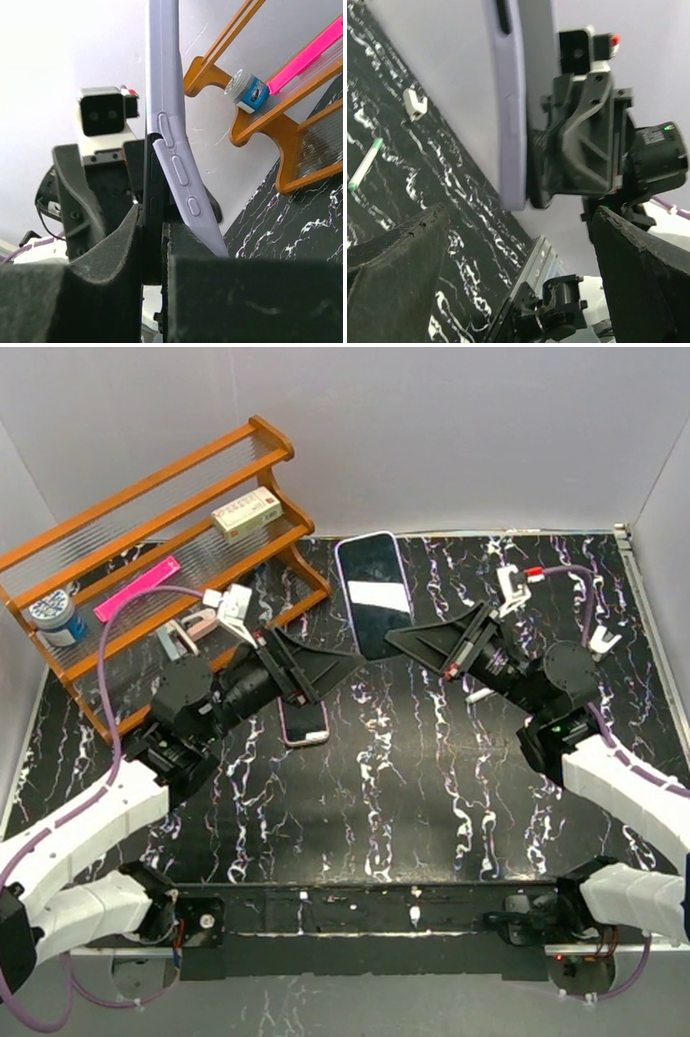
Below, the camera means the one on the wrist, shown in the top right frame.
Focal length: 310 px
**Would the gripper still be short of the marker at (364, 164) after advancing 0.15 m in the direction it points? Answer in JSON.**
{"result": true}

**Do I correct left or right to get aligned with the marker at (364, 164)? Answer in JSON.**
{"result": "left"}

